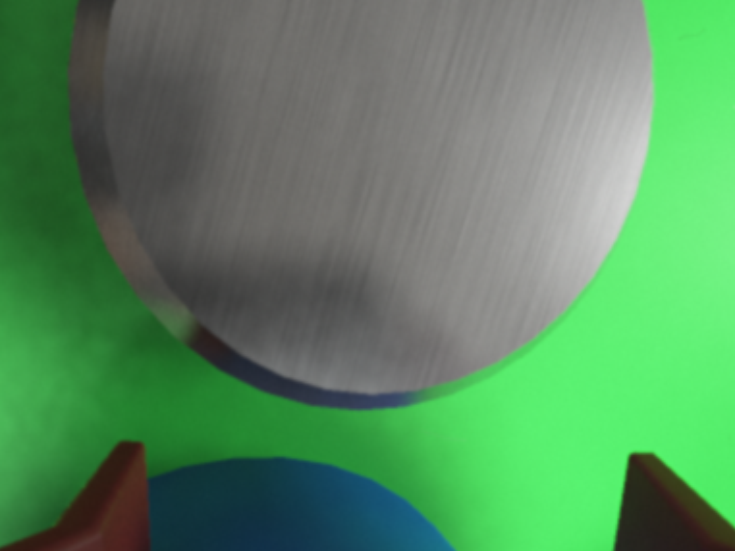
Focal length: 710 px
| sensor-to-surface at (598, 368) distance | 15.8 cm |
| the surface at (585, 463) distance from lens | 16.1 cm |
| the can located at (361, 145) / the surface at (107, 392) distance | 6.5 cm |
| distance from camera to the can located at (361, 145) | 9.4 cm |
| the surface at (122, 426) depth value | 12.4 cm |
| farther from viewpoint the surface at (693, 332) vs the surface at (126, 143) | The surface at (693, 332) |
